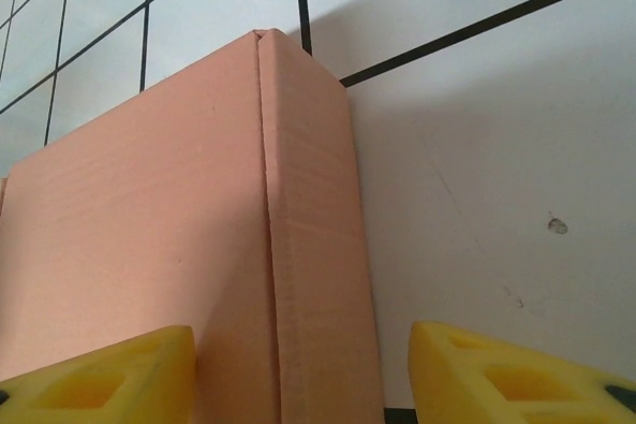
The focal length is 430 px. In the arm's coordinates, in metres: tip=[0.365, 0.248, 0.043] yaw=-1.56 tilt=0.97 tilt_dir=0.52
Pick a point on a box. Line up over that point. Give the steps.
Box: pixel (201, 207)
Going straight down, the gripper lands at: (301, 346)
Offset right in the picture ≈ -0.021 m
Offset up in the picture ≈ 0.033 m
Picture right, in the arm's axes = (cos(yaw), sin(yaw)) = (cos(-1.56), sin(-1.56)) = (0.011, -1.000)
Picture up, in the arm's axes = (-sin(yaw), cos(yaw)) = (1.000, 0.011)
Move = offset right * picture right + offset up * picture up = -0.021 * (0.011, -1.000) + 0.033 * (1.000, 0.011) = (0.033, 0.021) m
Goal = tip + move = (0.365, 0.248) + (0.033, 0.021) = (0.398, 0.269) m
Distance to move = sqrt(0.033^2 + 0.021^2) = 0.039 m
Lined up to begin with (within 0.02 m)? 0.039 >= 0.02, so no
